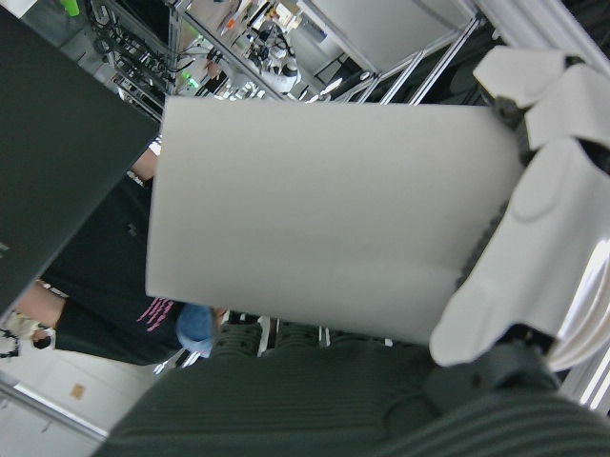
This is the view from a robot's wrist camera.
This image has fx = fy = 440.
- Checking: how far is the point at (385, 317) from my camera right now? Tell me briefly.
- The point at (385, 317) is at a depth of 11.6cm.
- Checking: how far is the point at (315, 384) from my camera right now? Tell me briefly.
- The point at (315, 384) is at a depth of 8.4cm.
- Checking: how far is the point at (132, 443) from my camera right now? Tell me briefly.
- The point at (132, 443) is at a depth of 7.3cm.
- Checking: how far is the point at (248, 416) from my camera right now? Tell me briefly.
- The point at (248, 416) is at a depth of 7.6cm.
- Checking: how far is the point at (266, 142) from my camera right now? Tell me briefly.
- The point at (266, 142) is at a depth of 11.2cm.
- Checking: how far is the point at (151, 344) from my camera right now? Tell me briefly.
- The point at (151, 344) is at a depth of 122.5cm.
